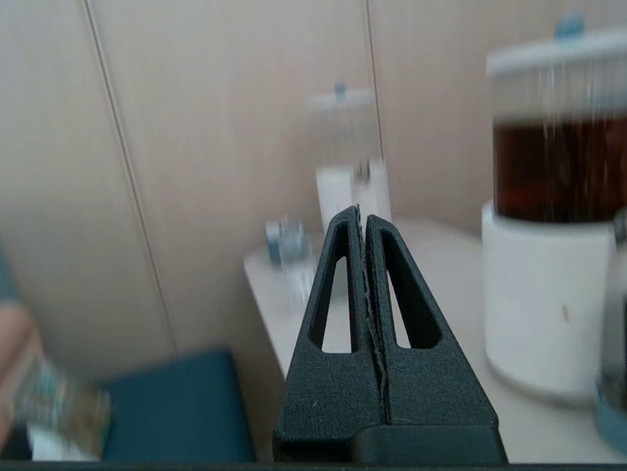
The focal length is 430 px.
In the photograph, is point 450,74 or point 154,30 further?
point 450,74

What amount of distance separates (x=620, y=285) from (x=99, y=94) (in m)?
1.386

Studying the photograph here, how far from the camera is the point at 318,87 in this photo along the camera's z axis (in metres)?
1.500

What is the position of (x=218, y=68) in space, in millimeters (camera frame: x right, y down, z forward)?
(-305, -541, 1389)

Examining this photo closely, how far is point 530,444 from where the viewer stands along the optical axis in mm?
512

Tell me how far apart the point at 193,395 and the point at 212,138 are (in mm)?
833

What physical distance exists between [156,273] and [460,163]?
1.253m

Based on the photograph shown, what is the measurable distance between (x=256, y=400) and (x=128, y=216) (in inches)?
35.07

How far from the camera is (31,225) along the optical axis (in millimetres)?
1340

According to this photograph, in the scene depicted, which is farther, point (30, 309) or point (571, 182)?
point (30, 309)

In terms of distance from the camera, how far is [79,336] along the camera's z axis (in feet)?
4.867

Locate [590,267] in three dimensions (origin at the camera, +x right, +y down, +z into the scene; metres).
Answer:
(0.329, 0.037, 0.497)

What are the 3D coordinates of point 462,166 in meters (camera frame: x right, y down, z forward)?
(0.615, -0.282, 1.746)

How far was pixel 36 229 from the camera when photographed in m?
1.348

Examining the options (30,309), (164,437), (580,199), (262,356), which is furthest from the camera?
(262,356)

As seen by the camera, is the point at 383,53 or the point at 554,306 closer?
the point at 554,306

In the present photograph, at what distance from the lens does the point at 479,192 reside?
180.0 cm

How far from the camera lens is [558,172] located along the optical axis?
0.508 metres

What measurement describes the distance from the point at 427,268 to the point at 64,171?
3.700 ft

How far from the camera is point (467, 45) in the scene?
161.9cm

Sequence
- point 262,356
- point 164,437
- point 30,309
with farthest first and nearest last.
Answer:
point 262,356, point 30,309, point 164,437

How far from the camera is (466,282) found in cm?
100.7

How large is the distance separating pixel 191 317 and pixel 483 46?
1.517 meters
